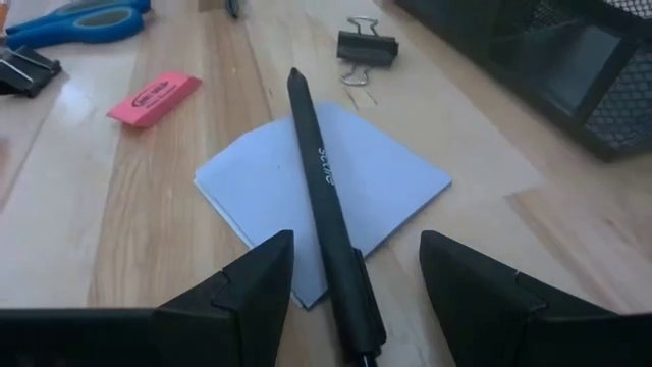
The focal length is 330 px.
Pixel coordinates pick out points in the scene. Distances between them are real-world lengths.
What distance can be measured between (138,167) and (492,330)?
0.500ft

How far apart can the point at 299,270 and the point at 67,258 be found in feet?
0.291

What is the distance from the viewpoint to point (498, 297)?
66 mm

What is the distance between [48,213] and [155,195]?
0.146 feet

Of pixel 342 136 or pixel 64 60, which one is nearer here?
pixel 342 136

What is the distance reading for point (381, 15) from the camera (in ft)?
0.773

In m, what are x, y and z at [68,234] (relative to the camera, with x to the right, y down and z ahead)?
(-0.102, 0.020, 0.130)

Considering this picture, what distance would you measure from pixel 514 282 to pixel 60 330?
7.7 cm

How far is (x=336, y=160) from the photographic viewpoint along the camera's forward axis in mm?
141

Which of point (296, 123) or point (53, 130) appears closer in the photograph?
point (296, 123)

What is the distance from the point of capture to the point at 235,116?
0.172m

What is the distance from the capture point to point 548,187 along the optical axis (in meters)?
0.130

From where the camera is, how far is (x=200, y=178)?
143 mm

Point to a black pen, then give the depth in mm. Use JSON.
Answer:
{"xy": [325, 208], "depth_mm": 114}

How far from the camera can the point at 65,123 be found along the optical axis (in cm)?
17.8

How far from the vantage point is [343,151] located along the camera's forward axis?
0.144 metres

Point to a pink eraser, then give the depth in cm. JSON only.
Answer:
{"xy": [153, 97], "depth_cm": 17.7}

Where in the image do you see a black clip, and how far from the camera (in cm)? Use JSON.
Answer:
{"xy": [368, 46], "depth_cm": 18.7}

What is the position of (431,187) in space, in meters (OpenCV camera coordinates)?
(0.042, 0.001, 0.131)

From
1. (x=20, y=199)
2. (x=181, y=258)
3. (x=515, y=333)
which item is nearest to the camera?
(x=515, y=333)
